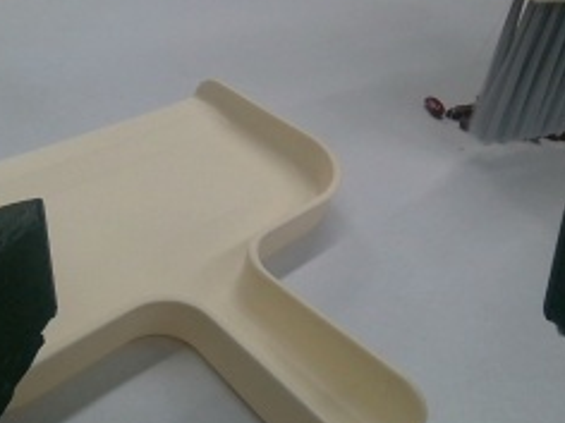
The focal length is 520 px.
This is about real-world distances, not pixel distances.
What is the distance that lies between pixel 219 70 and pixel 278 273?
0.160m

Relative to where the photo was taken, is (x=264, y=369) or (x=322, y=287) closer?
(x=264, y=369)

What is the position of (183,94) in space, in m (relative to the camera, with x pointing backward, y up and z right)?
(-0.268, 0.061, -0.052)

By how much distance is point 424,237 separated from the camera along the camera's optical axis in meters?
0.213

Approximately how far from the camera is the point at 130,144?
221 mm

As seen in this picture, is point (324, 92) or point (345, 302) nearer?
point (345, 302)

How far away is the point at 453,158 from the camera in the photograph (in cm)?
26.6

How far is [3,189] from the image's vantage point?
18.5 centimetres

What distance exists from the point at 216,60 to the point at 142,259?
0.171m

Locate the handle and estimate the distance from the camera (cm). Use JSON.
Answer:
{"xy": [312, 364], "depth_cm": 15.0}

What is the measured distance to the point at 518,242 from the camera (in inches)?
8.73

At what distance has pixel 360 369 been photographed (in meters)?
0.140

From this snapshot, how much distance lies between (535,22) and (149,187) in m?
0.172

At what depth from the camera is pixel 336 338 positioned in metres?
0.143

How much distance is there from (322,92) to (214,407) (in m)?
0.206

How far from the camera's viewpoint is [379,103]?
0.983 ft

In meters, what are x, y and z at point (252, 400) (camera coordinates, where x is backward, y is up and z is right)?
(-0.137, -0.050, -0.008)

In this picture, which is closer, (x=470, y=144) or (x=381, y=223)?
(x=381, y=223)
